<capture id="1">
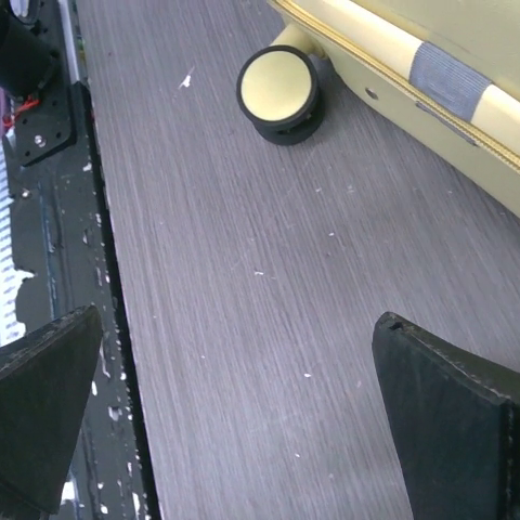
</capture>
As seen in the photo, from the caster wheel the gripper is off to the left.
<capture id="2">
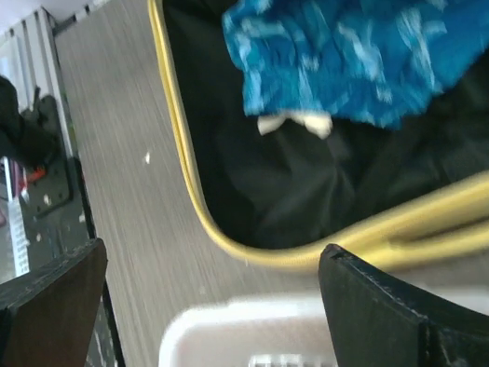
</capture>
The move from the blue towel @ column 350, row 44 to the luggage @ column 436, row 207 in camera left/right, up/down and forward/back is 2.1 centimetres to the right, 15.0 centimetres down and 10.9 centimetres back.
